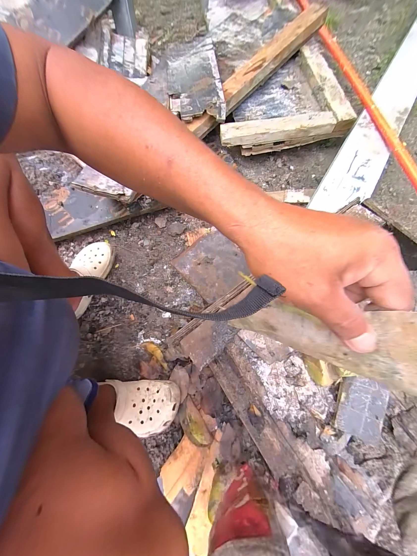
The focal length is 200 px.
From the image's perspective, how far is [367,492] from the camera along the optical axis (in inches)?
19.13

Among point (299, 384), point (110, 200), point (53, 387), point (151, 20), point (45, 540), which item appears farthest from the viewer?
point (151, 20)

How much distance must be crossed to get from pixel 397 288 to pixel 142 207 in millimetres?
734

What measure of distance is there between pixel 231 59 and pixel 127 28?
78.0cm

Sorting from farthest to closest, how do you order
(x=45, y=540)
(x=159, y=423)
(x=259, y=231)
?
(x=159, y=423) > (x=45, y=540) > (x=259, y=231)

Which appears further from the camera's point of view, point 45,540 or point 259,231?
point 45,540

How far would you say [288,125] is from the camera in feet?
2.327

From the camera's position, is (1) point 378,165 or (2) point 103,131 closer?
(2) point 103,131

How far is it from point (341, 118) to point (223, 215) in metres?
0.898

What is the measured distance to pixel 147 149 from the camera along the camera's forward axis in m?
0.152

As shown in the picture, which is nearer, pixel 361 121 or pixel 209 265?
pixel 209 265

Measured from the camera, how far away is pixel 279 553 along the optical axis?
0.243 meters

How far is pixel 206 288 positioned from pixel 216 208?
0.498 m

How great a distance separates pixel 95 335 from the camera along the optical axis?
1.957 feet

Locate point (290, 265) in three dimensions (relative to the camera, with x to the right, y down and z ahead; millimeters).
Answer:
(52, -8, 126)

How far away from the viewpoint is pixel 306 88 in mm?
838

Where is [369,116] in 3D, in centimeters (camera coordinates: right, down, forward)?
(60.1, -60.3, 73.7)

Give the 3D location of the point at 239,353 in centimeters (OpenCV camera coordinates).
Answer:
(8.5, 20.7, 53.8)

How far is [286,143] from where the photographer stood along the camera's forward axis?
76.5cm

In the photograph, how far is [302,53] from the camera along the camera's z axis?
85.6 cm

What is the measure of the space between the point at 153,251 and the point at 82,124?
0.574 m

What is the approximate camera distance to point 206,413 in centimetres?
51.2

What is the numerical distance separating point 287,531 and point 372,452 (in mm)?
421
